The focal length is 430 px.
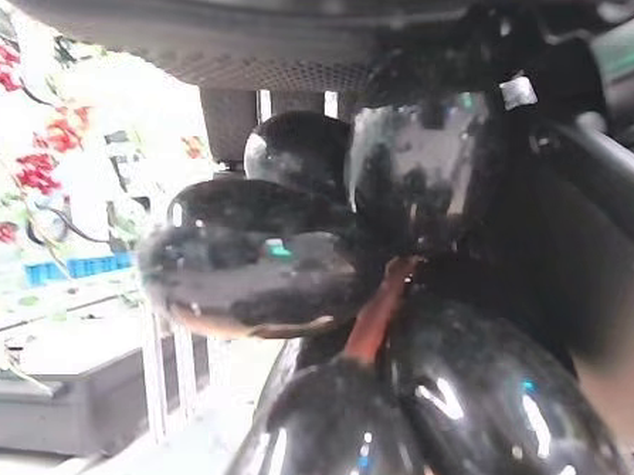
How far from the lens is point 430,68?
2.34 inches

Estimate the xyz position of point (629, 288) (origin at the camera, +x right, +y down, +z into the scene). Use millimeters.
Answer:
(45, 7, 63)

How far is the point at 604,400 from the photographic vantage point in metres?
0.076

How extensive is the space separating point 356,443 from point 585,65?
0.061 meters

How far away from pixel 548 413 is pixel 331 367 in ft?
0.098

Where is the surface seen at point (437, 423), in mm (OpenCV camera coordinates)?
(17, 26, 62)

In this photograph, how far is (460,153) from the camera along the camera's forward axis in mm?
61

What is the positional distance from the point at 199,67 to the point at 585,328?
0.076m

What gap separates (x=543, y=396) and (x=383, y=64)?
0.052 m

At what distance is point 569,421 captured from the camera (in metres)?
0.059

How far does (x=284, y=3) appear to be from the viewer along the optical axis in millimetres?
53

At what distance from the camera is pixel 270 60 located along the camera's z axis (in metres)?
0.065

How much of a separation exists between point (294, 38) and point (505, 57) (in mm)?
31

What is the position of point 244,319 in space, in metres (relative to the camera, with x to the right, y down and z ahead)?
(-0.011, 0.012, 0.065)

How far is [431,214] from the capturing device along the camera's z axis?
0.211 ft

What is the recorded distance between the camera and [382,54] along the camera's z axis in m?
0.063

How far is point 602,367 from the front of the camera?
0.073 metres

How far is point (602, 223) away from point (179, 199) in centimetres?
6.3
